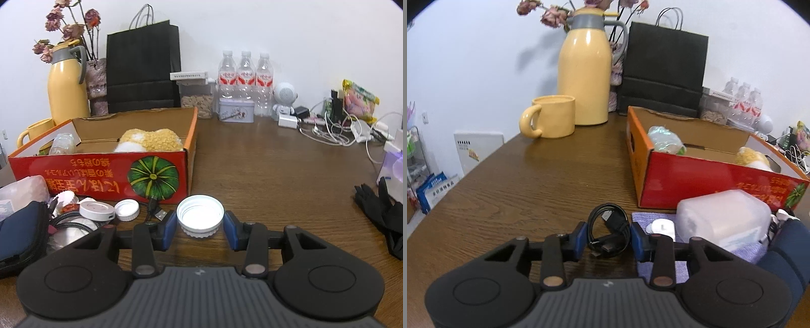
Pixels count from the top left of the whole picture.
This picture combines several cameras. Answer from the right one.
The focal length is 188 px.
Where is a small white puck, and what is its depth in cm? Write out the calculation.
Position in the image: (661, 227)
Edges: (650, 223), (675, 232)
Apparent size = sqrt((675 - 650)^2 + (232 - 223)^2) = 27 px
Actual size ≈ 2.6 cm
Distance from the camera = focal length * actual size / apparent size = 188 * 2.6 / 27 = 18.1 cm
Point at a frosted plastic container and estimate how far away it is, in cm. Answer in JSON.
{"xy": [724, 219], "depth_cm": 12.8}
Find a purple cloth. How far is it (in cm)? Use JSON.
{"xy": [642, 218], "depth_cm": 19.2}
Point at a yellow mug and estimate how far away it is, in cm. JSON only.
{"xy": [551, 116], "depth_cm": 34.1}
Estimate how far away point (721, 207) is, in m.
0.144
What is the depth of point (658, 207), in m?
0.209
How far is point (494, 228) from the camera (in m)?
0.164
